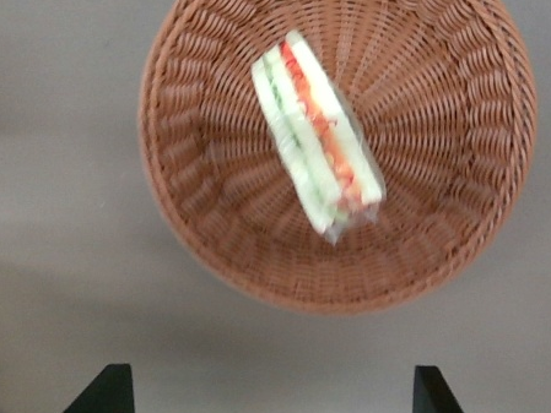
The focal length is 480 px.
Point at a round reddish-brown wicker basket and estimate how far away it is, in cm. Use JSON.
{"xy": [411, 34], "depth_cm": 36.0}
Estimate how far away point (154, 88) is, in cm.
33.9
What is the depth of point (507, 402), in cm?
50.1
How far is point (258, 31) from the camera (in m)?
0.366
